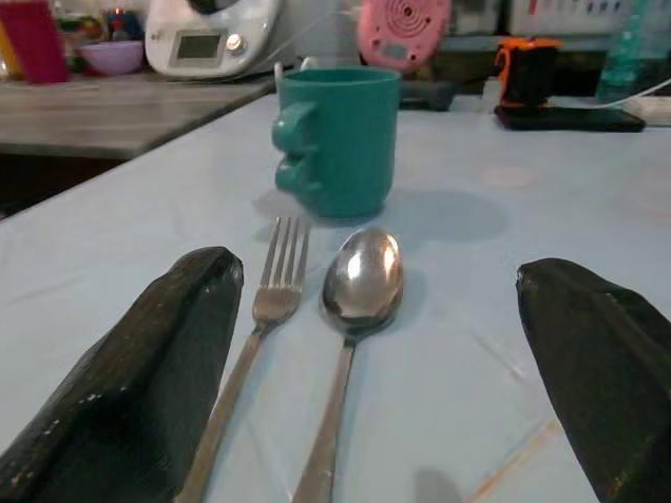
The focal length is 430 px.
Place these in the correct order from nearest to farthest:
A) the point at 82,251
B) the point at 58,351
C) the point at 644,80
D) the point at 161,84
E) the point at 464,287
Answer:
the point at 58,351 < the point at 464,287 < the point at 82,251 < the point at 644,80 < the point at 161,84

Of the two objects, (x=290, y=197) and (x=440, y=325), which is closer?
(x=440, y=325)

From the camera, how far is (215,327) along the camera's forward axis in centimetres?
8.4

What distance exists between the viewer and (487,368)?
17.6 cm

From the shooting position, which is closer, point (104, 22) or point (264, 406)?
point (264, 406)

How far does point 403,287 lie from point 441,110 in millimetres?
423

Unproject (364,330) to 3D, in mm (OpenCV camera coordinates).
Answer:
(13, 36, 194)

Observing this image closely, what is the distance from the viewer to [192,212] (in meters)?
0.32

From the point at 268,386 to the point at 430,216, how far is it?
0.18 meters

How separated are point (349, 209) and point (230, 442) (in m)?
0.17

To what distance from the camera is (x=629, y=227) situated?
27.8 cm

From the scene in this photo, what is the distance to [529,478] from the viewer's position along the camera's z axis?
0.14m

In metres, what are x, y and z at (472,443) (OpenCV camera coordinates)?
(0.047, 0.066, 0.147)

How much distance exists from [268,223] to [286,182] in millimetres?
53

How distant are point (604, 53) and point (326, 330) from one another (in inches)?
25.32

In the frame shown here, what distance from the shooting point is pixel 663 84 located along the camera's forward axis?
1.750 ft

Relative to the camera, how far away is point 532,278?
97 mm

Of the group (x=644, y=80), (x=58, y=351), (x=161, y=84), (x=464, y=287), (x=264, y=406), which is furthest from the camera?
(x=161, y=84)

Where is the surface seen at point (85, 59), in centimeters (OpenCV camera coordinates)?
(-58.5, -45.0, 98.6)

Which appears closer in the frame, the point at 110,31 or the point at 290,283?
the point at 290,283

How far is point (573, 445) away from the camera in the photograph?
0.08 meters

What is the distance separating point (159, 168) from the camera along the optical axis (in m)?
0.41

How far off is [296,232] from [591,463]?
202 mm
